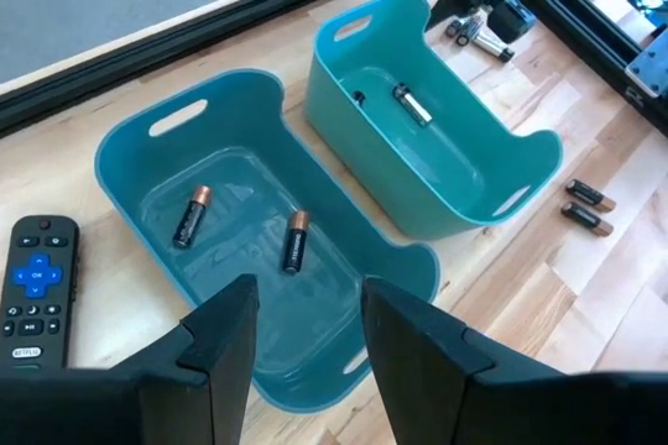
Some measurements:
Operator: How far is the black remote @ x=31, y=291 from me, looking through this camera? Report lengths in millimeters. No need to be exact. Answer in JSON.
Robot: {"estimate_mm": 247}
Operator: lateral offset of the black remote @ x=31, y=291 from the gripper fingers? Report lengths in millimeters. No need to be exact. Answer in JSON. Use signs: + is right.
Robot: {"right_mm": -162}
